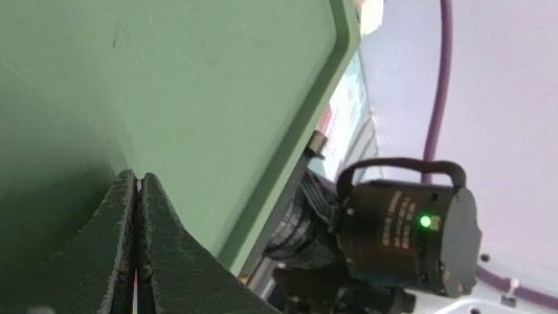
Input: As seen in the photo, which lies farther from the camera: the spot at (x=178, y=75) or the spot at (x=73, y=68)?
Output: the spot at (x=178, y=75)
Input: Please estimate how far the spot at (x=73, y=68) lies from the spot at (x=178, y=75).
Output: 3.7 centimetres
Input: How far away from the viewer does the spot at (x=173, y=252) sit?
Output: 9.9 centimetres
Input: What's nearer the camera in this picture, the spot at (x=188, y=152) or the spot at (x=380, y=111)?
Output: the spot at (x=188, y=152)
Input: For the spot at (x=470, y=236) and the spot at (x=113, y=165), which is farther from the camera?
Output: the spot at (x=470, y=236)
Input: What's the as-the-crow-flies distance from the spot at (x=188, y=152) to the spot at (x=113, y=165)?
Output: 3.0 centimetres
